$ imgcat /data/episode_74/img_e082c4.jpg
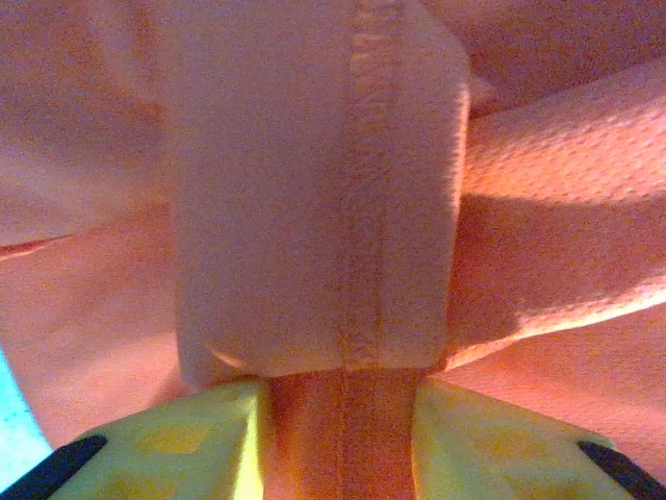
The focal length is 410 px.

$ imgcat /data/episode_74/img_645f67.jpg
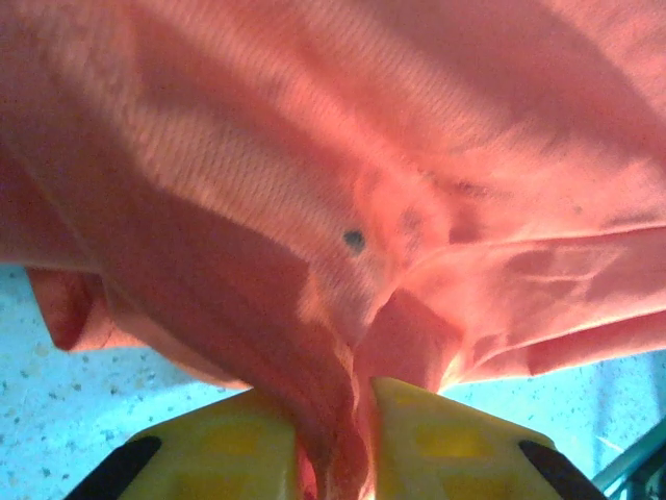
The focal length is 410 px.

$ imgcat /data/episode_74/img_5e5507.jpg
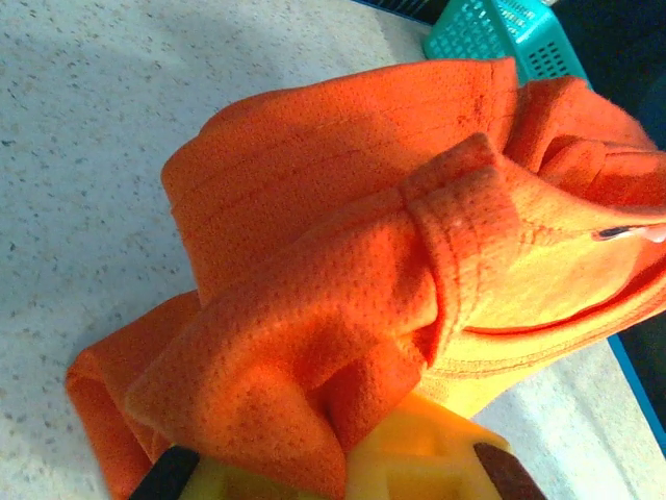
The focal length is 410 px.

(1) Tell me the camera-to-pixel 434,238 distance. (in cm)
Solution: 6.0 cm
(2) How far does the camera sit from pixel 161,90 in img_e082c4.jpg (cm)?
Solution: 9.1 cm
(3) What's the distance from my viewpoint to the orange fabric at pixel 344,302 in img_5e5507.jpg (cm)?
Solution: 6.0 cm
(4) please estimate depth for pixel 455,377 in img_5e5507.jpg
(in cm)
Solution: 12.0 cm
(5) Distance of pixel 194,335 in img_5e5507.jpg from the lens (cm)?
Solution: 5.8 cm
